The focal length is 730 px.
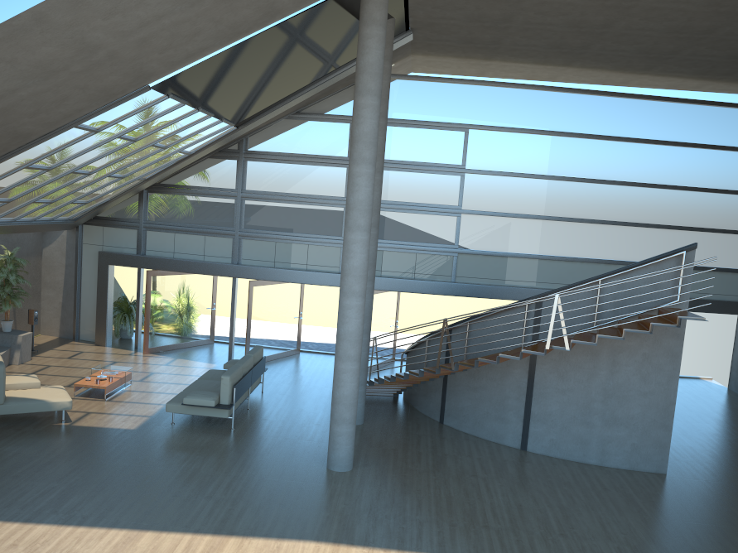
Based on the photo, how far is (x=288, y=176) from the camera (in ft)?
54.3

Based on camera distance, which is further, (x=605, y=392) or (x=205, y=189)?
(x=205, y=189)

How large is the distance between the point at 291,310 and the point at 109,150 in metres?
6.77

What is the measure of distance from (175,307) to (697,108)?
508 inches

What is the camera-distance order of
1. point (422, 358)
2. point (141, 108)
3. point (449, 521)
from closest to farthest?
point (449, 521)
point (141, 108)
point (422, 358)

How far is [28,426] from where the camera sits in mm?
11356

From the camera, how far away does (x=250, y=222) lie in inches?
660

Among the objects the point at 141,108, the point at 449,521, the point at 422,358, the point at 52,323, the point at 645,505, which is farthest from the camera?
the point at 52,323

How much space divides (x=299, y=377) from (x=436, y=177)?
535cm

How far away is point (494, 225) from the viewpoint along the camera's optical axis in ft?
54.2

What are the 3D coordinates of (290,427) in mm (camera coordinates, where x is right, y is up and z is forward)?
(-1335, -2565, 12386)

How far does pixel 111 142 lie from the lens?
39.6ft

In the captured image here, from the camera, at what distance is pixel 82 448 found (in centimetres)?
1061

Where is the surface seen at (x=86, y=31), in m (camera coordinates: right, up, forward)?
(-2.94, 2.55, 7.63)

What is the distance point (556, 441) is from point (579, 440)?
0.36 metres

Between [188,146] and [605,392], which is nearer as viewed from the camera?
[605,392]

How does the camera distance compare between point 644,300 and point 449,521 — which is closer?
point 449,521

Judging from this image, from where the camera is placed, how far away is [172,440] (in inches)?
443

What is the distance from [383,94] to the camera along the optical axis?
12311 mm

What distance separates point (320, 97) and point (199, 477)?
9.20 meters

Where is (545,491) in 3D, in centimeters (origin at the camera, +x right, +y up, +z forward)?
(250, -305, 1042)

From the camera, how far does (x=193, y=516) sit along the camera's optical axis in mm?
8669

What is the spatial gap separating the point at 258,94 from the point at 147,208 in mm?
5405
